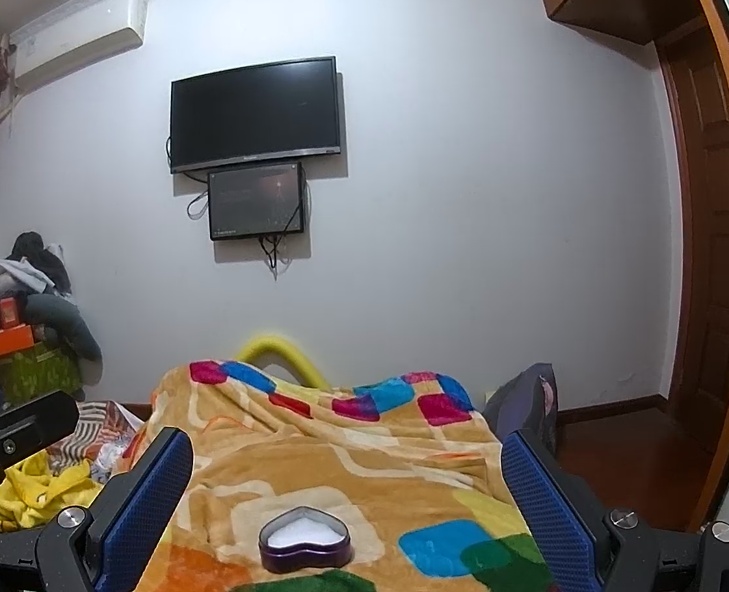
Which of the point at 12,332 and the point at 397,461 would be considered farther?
the point at 12,332

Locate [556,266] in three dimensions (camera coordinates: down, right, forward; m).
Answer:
(-0.147, 0.872, 1.682)

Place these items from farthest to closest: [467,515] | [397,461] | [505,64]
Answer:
[505,64] > [397,461] > [467,515]

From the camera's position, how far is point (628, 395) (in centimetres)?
179.3

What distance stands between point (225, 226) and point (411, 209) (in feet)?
2.501

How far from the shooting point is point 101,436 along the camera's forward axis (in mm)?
984

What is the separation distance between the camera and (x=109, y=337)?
1671mm

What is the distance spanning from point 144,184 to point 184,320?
2.163 feet

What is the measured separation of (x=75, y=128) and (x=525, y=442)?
7.431 ft

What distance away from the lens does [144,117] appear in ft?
5.059

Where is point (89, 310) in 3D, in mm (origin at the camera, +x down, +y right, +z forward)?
(47, -1352, 1650)

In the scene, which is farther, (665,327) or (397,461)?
(665,327)

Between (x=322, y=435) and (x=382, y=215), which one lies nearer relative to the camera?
(x=322, y=435)

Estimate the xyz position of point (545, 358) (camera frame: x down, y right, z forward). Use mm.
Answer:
(280, 853, 1741)

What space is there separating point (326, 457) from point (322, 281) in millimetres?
1138

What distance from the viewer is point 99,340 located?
167.0cm

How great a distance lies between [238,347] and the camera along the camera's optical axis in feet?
5.564

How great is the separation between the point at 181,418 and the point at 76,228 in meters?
1.436

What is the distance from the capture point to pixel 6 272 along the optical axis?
1.317 meters

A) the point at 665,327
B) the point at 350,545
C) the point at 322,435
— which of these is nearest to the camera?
the point at 350,545

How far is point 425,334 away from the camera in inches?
67.24

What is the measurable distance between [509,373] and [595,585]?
1.814m

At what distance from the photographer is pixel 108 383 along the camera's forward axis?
170.4cm
